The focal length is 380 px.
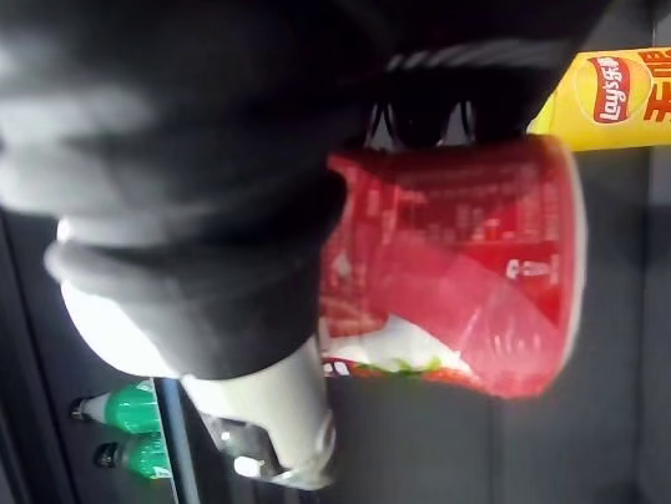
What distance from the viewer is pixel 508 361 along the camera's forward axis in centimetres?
8.1

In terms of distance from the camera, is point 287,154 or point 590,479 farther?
point 590,479

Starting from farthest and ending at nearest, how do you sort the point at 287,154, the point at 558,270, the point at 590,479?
the point at 590,479
the point at 558,270
the point at 287,154

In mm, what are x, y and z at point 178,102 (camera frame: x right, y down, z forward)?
(-17, -16, 44)

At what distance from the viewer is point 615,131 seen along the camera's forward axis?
0.799 ft

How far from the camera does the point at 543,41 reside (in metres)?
0.069

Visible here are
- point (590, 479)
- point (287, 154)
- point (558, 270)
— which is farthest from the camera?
point (590, 479)

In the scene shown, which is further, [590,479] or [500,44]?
[590,479]

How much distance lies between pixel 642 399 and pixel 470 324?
518 mm

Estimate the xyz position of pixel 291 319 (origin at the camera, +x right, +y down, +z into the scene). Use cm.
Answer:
(-0.8, 1.3, 6.9)

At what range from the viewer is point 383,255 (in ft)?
0.281

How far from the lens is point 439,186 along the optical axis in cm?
8.5

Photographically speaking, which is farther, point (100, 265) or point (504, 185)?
point (504, 185)

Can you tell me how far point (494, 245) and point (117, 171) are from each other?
6.9 cm

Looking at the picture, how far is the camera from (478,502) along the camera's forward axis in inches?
18.43

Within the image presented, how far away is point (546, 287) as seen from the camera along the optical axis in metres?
0.078

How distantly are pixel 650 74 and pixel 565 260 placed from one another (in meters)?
0.249

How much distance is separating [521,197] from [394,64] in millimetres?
38

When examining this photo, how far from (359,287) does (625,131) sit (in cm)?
25.5

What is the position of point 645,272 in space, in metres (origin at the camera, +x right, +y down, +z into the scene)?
(0.356, 0.023, 0.419)

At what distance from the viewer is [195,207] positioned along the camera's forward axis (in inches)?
2.05

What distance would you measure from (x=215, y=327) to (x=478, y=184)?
6.2 cm

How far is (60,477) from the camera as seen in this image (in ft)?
1.931
